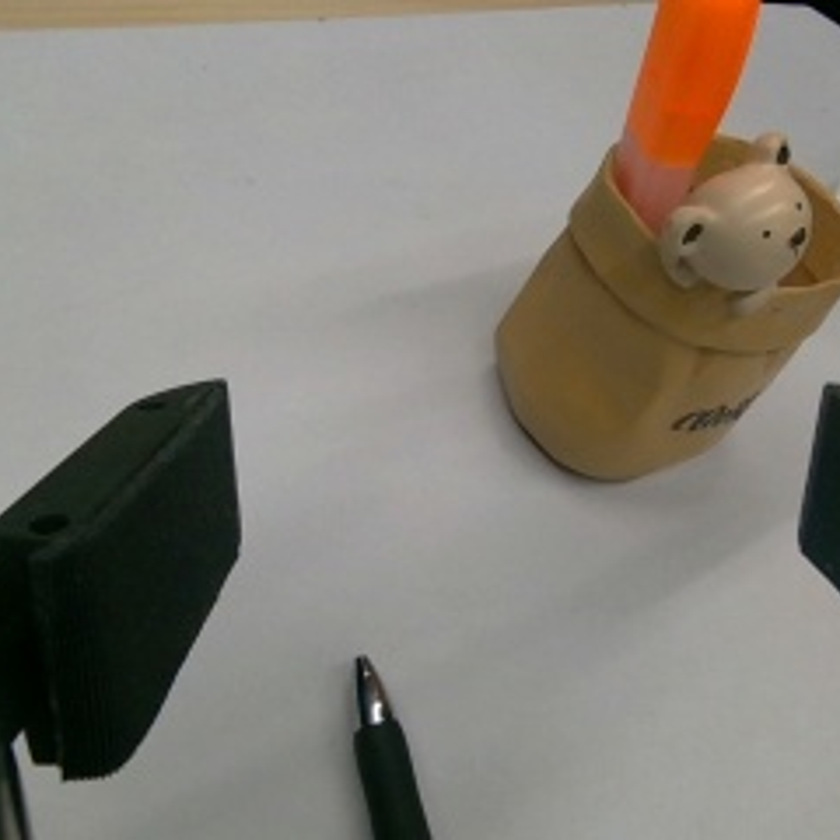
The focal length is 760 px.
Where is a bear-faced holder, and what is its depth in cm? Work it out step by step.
Pixel: (638, 362)
Opposite edges: (561, 237), (771, 376)
Apparent size = √((771 − 561)² + (376 − 237)²) = 252 px
Actual size ≈ 6.8 cm
Depth = focal length × actual size ÷ apparent size = 760 × 6.8 ÷ 252 = 20.5 cm
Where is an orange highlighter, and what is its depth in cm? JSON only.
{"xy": [698, 54], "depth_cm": 15.5}
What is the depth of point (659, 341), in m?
0.186
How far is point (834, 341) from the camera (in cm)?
30.4
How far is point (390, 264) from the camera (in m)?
0.267
